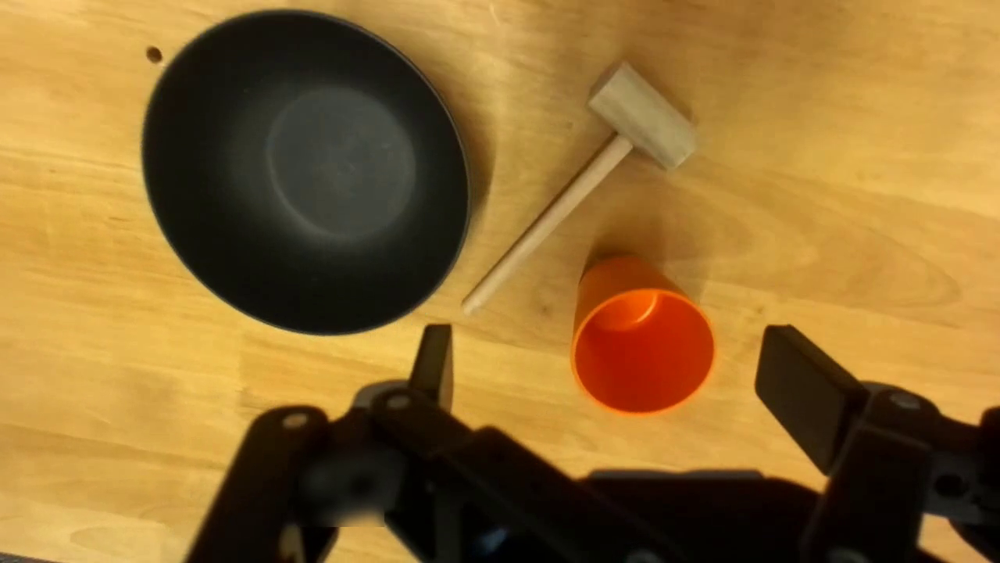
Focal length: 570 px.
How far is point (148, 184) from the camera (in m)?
0.299
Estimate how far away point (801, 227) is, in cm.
36.0
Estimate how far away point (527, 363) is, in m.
0.408
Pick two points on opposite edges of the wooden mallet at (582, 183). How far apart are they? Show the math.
True size ≈ 17.9 cm
Opposite edges: (463, 310), (663, 98)
Size in pixels = √((663 − 463)² + (310 − 98)²) = 291 px
